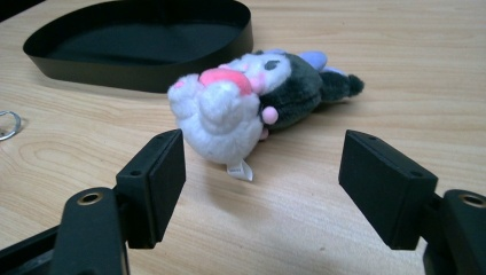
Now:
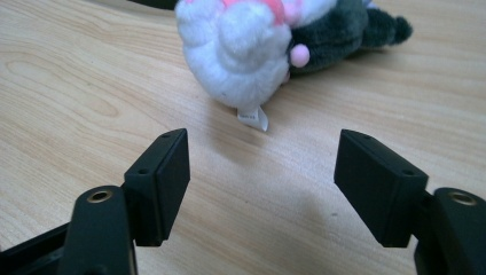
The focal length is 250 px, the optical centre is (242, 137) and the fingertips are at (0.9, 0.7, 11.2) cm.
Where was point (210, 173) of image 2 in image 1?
[207, 224]
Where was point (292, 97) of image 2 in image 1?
[274, 150]
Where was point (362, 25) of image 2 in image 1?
[317, 86]
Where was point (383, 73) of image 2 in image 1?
[350, 120]
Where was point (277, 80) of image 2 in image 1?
[254, 137]
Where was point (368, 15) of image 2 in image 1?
[321, 77]
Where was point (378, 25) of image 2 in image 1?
[332, 84]
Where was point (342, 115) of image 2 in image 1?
[318, 159]
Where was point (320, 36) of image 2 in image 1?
[283, 98]
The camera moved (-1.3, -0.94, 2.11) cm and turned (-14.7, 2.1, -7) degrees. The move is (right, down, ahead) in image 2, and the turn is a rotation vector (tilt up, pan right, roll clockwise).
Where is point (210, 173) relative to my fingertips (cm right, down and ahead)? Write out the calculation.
In image 1: (207, 224)
Lens distortion: small
With the camera's turn undone = (207, 224) rotated by (14.7, -2.1, 7) degrees = (194, 152)
Shift in y = 152 − 173 = -21 px
Pixels from centre = 152 − 137 = 15 px
Depth = (focal length × move down − pixels from centre × move ahead) ÷ shift = (250 × (-0.94) − 15 × 2.11) ÷ (-21) = (-235 − 31.65) ÷ (-21) = -266.65 ÷ (-21) = 12.7 cm
Right of the camera = (x − centre x) × depth ÷ focal length = (210 − 242) × 12.7 ÷ 250 = -1.6 cm
Down from the camera = (y − centre y) × depth ÷ focal length = (173 − 137) × 12.7 ÷ 250 = 1.8 cm
Offset = (right, down, depth) − fingertips = (-1.6, 1.8, 12.7) − (0.9, 0.7, 11.2) = (-2.5, 1.1, 1.5) cm
Would the fingertips close on that exact spot? maybe
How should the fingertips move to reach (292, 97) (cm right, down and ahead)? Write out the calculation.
In image 1: (274, 150)
Lens distortion: small
With the camera's turn undone = (274, 150) rotated by (14.7, -2.1, 7) degrees = (267, 89)
Shift in x = 267 − 292 = -25 px
Pixels from centre = 267 − 242 = 25 px
Depth = (focal length × move right − pixels from centre × move ahead) ÷ shift = (250 × (-1.3) − 25 × 2.11) ÷ (-25) = (-325 − 52.75) ÷ (-25) = -377.75 ÷ (-25) = 15.1 cm
Right of the camera = (x − centre x) × depth ÷ focal length = (292 − 242) × 15.1 ÷ 250 = 3.0 cm
Down from the camera = (y − centre y) × depth ÷ focal length = (97 − 137) × 15.1 ÷ 250 = -2.4 cm
Offset = (right, down, depth) − fingertips = (3.0, -2.4, 15.1) − (0.9, 0.7, 11.2) = (2.1, -3.1, 3.9) cm
Would the fingertips close on that exact spot? no
